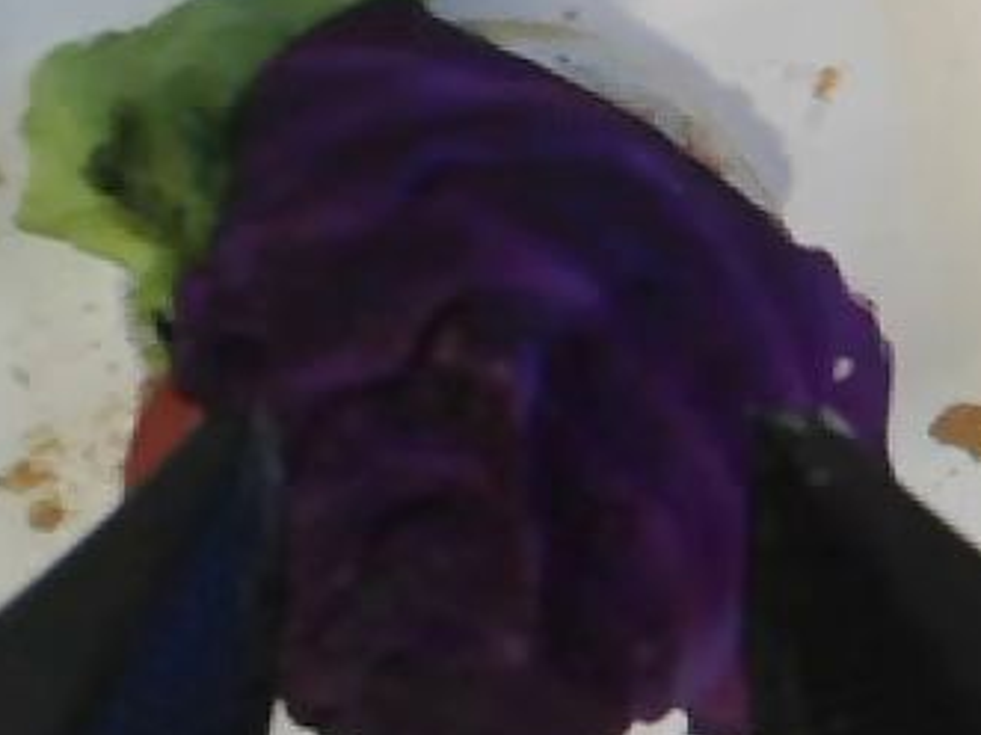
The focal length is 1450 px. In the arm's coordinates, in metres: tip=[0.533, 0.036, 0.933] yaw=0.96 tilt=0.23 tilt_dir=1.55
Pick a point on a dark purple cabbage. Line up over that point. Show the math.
Dark purple cabbage: pixel (514, 324)
Where the gripper would land: (447, 360)
Gap right in the image ≈ 0.007 m
Gap up in the image ≈ 0.004 m
Image right, in the arm's axes = (cos(yaw), sin(yaw)) = (cos(0.96), sin(0.96)) = (0.574, 0.819)
Image up, in the arm's axes = (-sin(yaw), cos(yaw)) = (-0.819, 0.574)
Move = gap right × image right + gap up × image up = 0.007 × (0.574, 0.819) + 0.004 × (-0.819, 0.574) = (0.001, 0.008) m
Target = tip + move = (0.533, 0.036) + (0.001, 0.008) = (0.534, 0.044) m
Distance to move = √(0.001² + 0.008²) = 0.008 m
Lined up before moving (within 0.02 m)? 0.008 < 0.02, so yes
